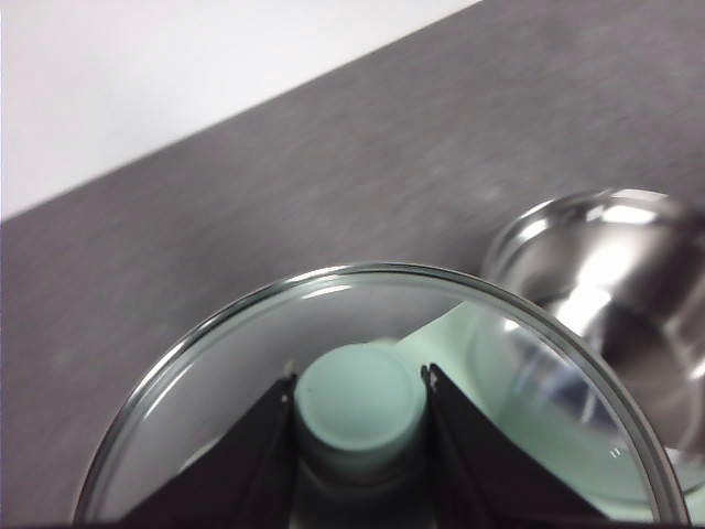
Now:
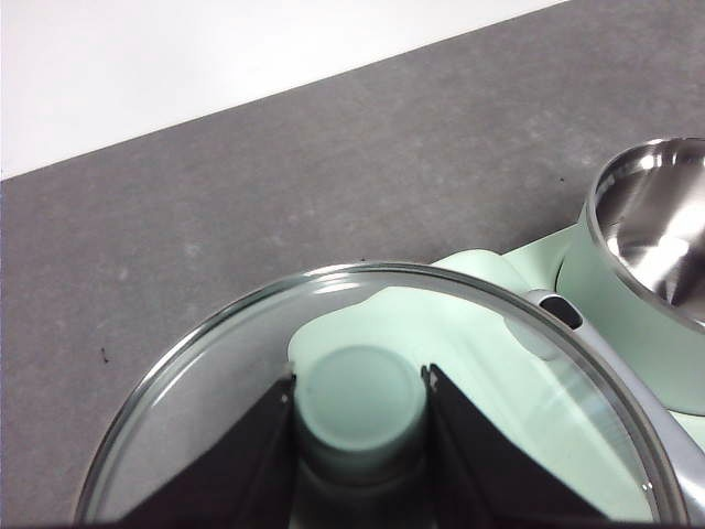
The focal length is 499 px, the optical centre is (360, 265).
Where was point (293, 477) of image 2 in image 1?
on the gripper
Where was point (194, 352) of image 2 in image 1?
moved
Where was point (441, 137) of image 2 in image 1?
[337, 185]
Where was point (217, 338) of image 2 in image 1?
moved
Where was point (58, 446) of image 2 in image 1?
out of view
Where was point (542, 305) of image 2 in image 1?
hidden
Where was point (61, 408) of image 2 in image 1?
out of view
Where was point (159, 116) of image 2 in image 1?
[11, 202]
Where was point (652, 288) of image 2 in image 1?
hidden
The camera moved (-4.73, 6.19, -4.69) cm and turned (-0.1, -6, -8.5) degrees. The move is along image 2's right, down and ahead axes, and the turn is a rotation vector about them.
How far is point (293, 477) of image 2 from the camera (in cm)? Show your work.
Same point in image 1: it moves with the camera, so can't triangulate
Depth by eye ≈ 10.2 cm
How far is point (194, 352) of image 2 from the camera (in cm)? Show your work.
Same point in image 1: it moved, so can't triangulate
Depth by eye ≈ 16.9 cm
